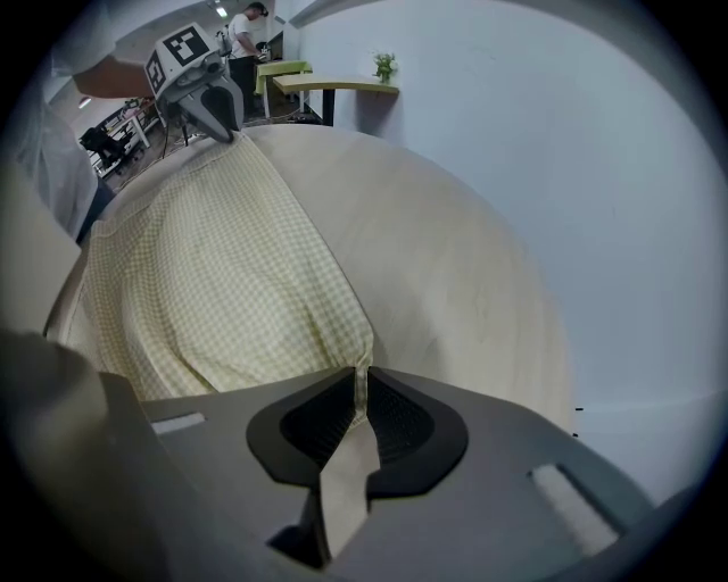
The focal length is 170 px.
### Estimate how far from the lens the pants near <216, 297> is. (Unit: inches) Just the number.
4.8

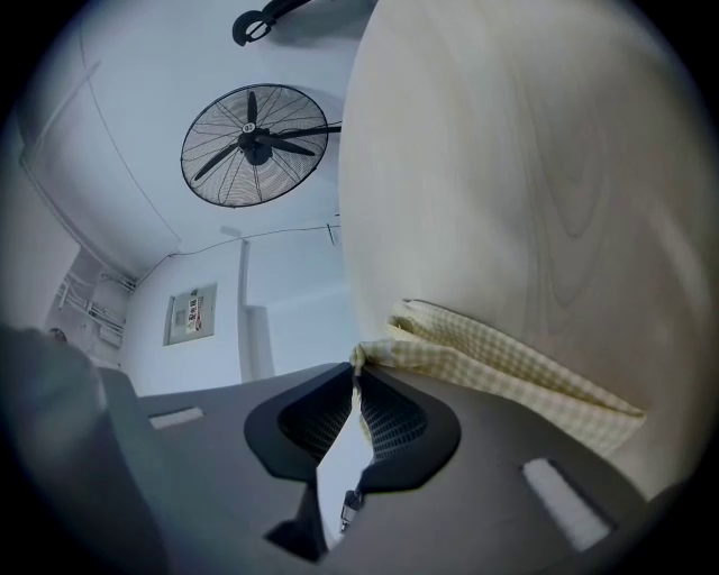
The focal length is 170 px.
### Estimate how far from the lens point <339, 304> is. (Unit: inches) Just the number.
47.7

